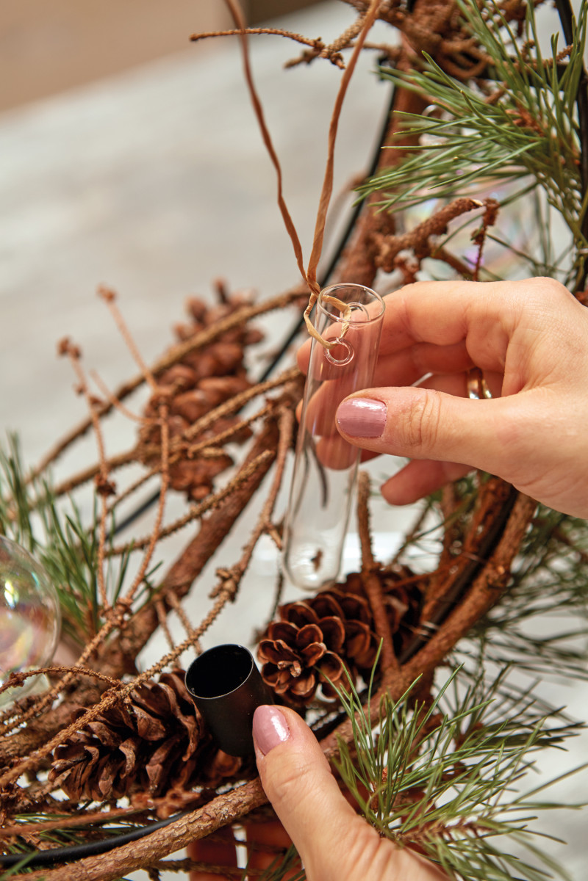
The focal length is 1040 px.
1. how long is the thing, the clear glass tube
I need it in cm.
9.9 cm
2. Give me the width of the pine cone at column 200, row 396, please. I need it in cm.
4.2 cm
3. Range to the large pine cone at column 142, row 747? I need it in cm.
30.1 cm
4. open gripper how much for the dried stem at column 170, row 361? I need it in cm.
0.5 cm
